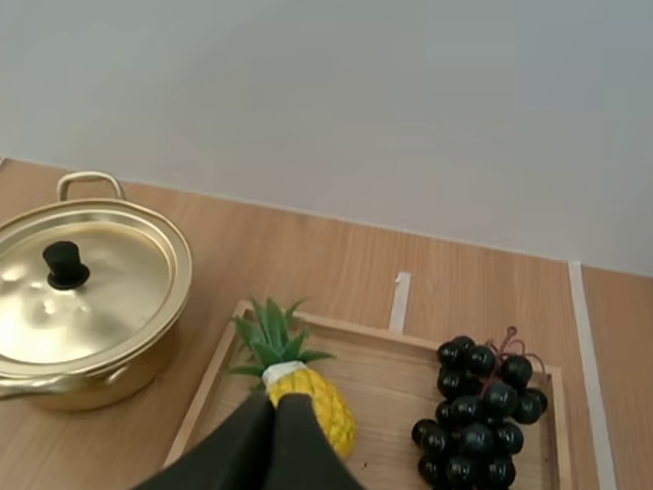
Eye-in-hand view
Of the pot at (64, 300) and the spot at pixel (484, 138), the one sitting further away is the spot at pixel (484, 138).
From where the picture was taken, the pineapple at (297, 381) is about thirty-four centimetres away.
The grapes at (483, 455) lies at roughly thirty-two centimetres from the camera.
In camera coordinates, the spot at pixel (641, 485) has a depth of thirty-seven centimetres.
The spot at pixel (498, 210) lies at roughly fifty-one centimetres from the camera.
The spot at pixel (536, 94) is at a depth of forty-two centimetres.
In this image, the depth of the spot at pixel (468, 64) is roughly forty-two centimetres.
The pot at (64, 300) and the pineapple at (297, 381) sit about seventeen centimetres from each other.
